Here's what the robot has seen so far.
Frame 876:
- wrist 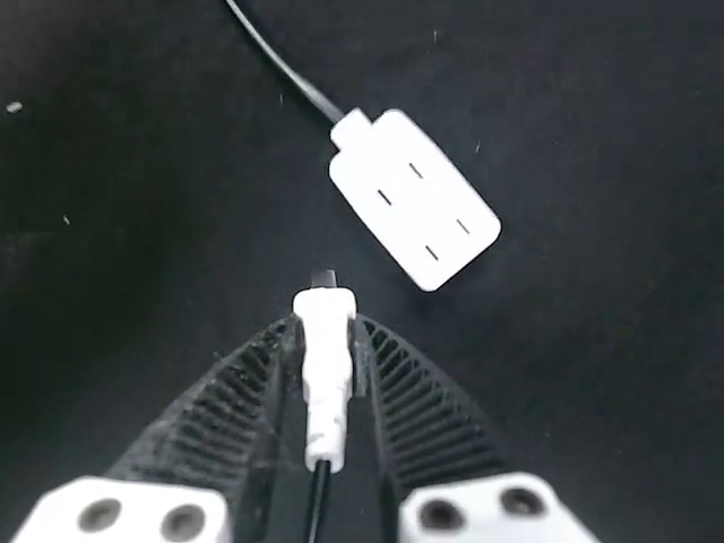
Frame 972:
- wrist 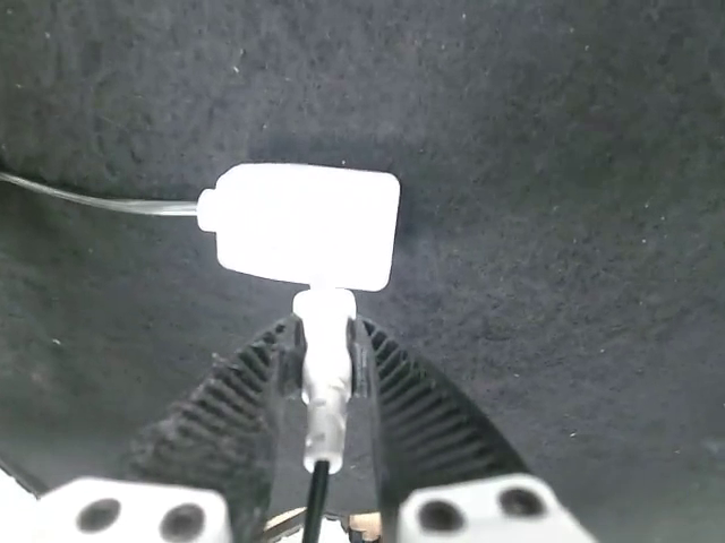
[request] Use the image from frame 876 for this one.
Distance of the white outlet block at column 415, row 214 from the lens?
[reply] I'd say 0.148 m.
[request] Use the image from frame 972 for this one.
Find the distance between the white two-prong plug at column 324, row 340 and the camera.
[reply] Looks like 0.126 m.
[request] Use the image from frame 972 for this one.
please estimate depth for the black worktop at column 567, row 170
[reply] Roughly 0.147 m from the viewpoint.
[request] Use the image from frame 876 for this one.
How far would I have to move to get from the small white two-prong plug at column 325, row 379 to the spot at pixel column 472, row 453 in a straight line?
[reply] It comes to 0.041 m.
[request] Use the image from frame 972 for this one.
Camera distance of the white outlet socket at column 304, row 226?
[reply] About 0.138 m from the camera.
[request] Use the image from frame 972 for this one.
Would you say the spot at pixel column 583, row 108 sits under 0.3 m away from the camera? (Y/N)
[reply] Y
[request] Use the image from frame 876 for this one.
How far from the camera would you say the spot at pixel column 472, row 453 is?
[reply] Looks like 0.087 m.
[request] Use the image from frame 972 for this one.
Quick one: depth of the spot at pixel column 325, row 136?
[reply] Roughly 0.145 m.
